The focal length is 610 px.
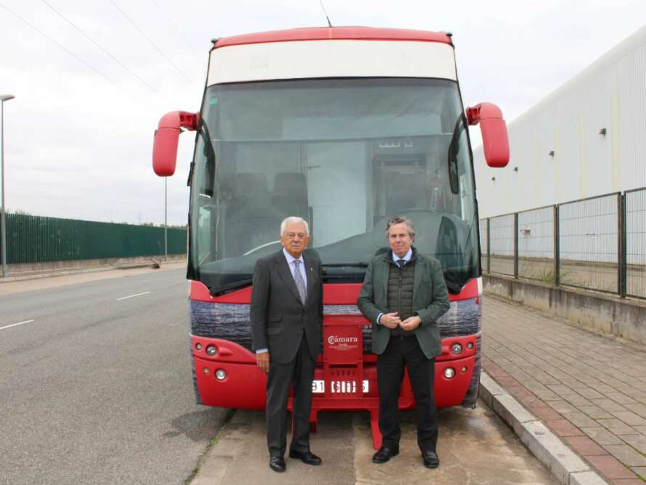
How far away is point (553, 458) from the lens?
396 cm

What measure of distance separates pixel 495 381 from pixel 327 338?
8.00ft

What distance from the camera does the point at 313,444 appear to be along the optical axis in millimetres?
4707

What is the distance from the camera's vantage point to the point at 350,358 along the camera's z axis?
4.40m

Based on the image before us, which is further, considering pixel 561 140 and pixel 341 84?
pixel 561 140

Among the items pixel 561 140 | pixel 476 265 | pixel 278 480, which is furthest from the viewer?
pixel 561 140

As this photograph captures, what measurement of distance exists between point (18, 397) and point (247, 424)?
243cm

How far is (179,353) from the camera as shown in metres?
8.35

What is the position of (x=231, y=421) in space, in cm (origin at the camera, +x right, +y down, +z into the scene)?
(-80, 157, 537)

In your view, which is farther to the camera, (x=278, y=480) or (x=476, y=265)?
(x=476, y=265)

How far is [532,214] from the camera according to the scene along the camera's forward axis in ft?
43.1

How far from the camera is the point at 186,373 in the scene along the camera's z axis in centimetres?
718

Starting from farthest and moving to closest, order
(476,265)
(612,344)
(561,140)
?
(561,140) > (612,344) > (476,265)

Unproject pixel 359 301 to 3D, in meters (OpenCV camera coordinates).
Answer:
(0.25, 0.40, 4.21)

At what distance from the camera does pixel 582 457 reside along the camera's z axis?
3.94m

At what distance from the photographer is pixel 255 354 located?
14.4 feet

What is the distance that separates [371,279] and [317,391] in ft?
3.03

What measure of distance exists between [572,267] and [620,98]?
17.1 metres

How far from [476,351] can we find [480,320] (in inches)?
9.3

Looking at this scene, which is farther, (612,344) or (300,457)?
(612,344)

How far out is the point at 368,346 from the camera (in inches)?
177

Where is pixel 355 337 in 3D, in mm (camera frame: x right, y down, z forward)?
(230, 679, 4402)

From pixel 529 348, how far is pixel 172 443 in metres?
4.92
